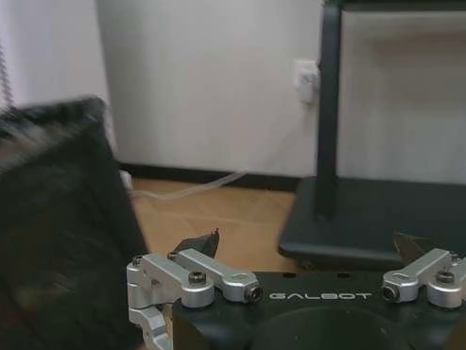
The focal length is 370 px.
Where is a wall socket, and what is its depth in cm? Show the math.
Pixel: (305, 67)
Opposite edges: (306, 60), (306, 102)
Size in the image = 102 − 60 = 42 px
Real size ≈ 12.9 cm
Depth = focal length × real size / size in the image = 370 × 12.9 / 42 = 113.6 cm
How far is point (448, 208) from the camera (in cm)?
94.5
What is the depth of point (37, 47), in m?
0.790
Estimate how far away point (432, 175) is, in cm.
114.4
